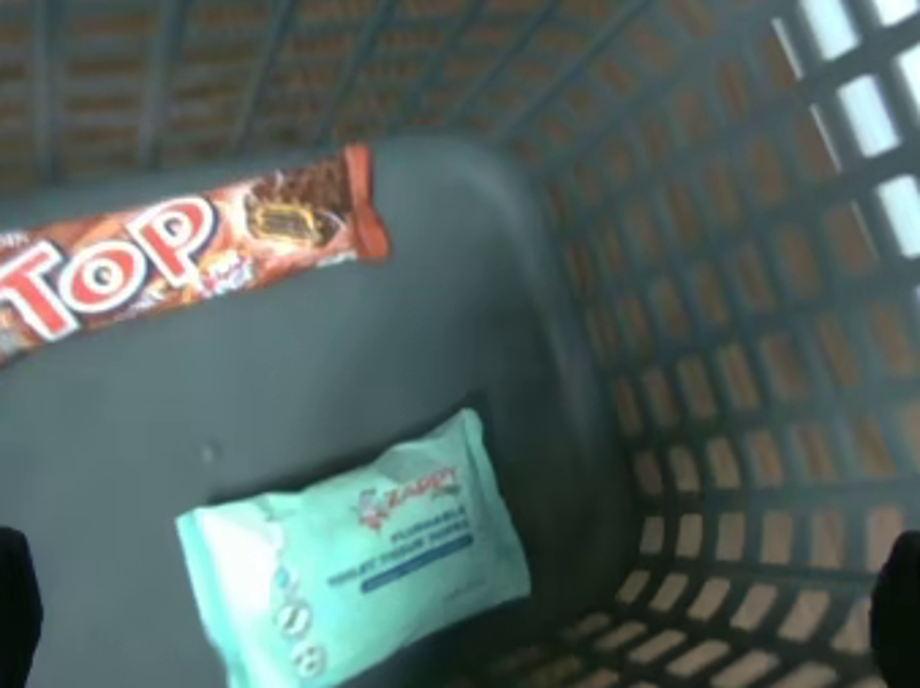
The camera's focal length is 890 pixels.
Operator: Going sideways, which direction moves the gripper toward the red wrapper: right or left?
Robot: Left.
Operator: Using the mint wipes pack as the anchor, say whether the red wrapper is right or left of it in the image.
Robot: Left.
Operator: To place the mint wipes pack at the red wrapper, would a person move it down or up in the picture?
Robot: Up.
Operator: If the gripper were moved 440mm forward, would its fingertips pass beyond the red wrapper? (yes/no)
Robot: Yes.
